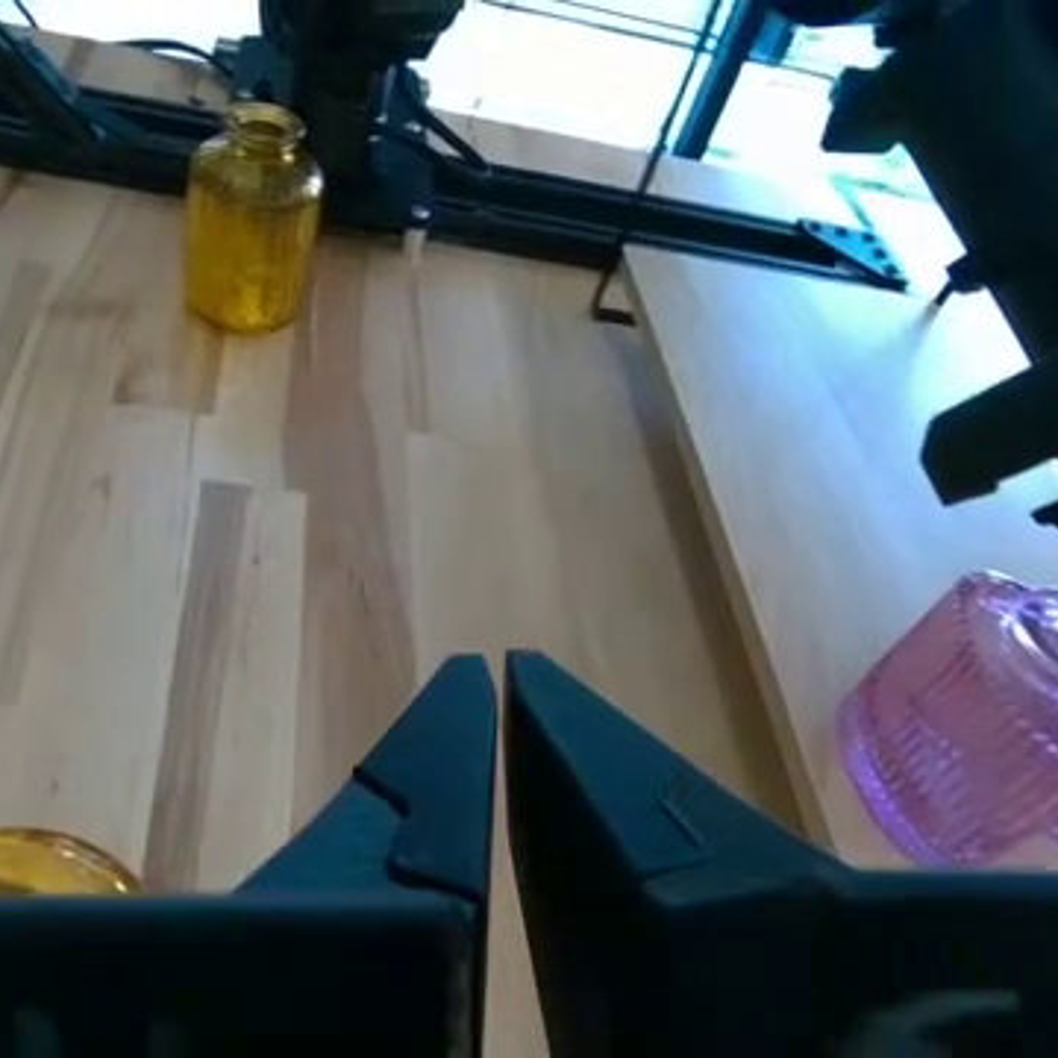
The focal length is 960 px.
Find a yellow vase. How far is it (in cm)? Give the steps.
Position in the image: (254, 186)
Opposite edges: (254, 104), (254, 330)
Span in the image = 330 − 104 = 226 px
Actual span ≈ 10.1 cm
Distance from the camera = focal length × actual span ÷ span in the image = 960 × 10.1 ÷ 226 = 42.9 cm
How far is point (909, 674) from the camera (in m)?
0.295
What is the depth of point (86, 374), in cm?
42.5
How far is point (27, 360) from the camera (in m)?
0.423
